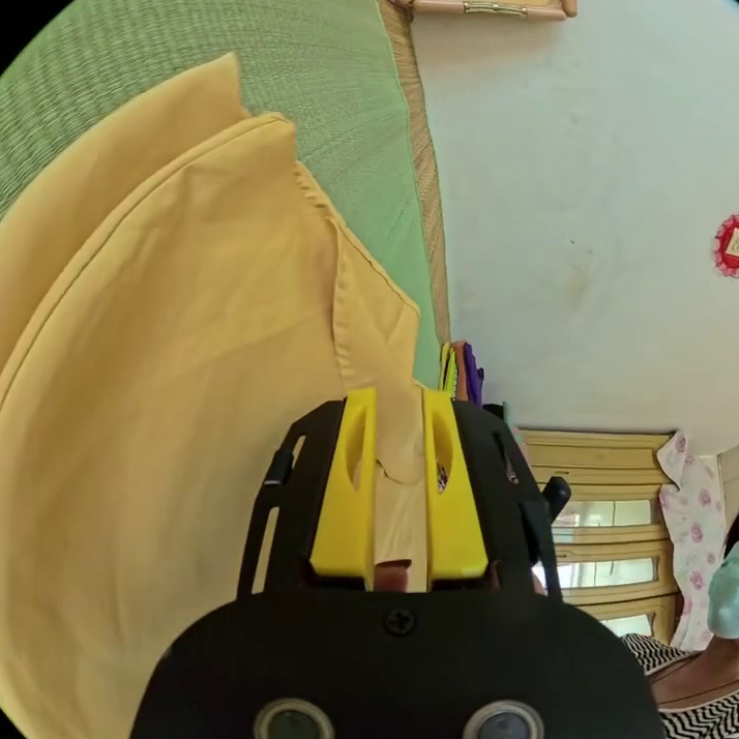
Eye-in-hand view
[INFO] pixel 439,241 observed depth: 33.4 inches
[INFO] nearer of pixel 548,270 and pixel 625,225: Pixel 625,225
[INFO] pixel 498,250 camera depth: 36.1 inches
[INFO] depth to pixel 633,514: 51.2 inches
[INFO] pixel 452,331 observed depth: 51.7 inches
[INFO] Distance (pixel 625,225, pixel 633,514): 74.7 inches
